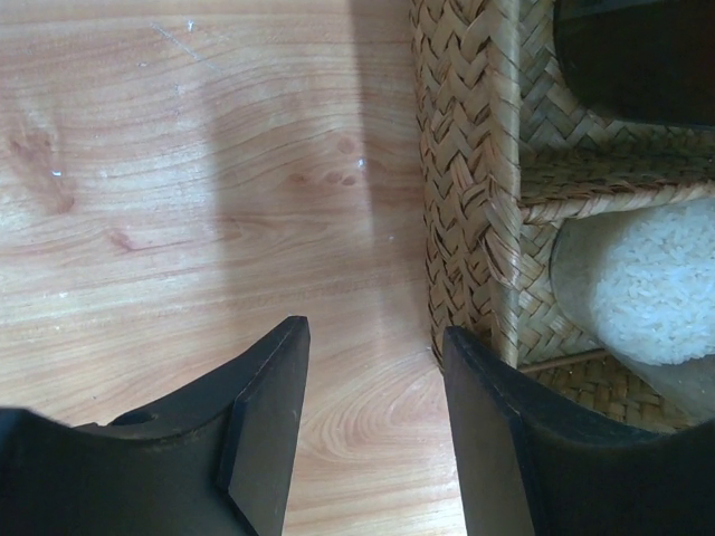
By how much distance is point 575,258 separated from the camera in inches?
6.55

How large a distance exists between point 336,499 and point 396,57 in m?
0.178

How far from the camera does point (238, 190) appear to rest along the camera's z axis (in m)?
0.157

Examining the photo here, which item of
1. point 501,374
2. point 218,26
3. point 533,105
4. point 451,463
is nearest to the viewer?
point 501,374

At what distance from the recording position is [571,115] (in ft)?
0.536

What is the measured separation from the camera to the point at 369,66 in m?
0.149

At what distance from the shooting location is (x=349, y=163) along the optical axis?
0.159 meters

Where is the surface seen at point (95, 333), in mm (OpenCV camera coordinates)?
(-89, 22, 166)

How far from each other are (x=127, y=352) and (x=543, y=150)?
0.161 meters

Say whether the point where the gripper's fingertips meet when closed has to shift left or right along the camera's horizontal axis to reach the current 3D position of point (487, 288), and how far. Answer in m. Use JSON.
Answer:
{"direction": "right", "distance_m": 0.028}

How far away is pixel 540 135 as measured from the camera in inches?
6.47

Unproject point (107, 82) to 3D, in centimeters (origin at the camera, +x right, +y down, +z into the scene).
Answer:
(-7.2, -5.3, 14.1)

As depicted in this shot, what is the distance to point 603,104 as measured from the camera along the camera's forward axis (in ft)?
0.476

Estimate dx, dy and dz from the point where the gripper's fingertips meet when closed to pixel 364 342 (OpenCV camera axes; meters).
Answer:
(-0.002, 0.008, 0.034)

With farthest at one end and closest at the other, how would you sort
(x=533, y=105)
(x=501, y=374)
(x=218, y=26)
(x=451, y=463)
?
1. (x=451, y=463)
2. (x=533, y=105)
3. (x=218, y=26)
4. (x=501, y=374)

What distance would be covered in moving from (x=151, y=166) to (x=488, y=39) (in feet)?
0.346

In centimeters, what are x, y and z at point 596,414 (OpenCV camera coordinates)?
(4.0, 2.5, 7.9)

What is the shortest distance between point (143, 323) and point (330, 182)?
0.080 metres

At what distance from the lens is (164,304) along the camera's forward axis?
16.6 centimetres

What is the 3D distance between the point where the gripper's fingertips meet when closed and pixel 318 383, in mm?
49

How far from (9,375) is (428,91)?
0.546ft

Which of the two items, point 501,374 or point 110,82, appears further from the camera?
point 110,82

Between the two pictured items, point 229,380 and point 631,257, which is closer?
point 229,380

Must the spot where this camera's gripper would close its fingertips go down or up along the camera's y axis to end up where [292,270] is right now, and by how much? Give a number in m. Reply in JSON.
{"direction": "up", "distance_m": 0.019}

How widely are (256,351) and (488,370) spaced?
0.055m

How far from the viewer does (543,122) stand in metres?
0.163
